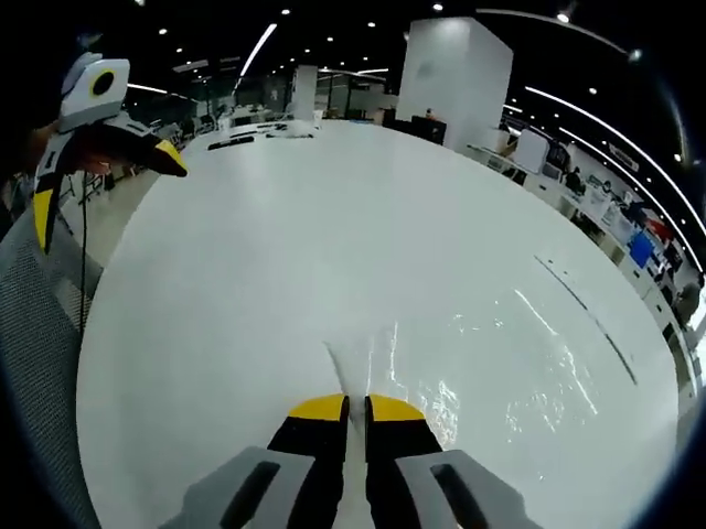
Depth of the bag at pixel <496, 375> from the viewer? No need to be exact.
Somewhere near 14cm.
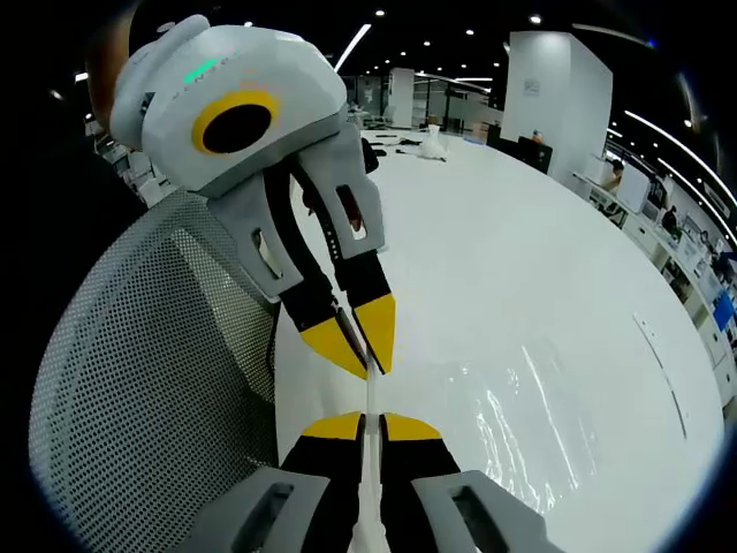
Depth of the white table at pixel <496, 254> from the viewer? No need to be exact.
Somewhere near 34cm.
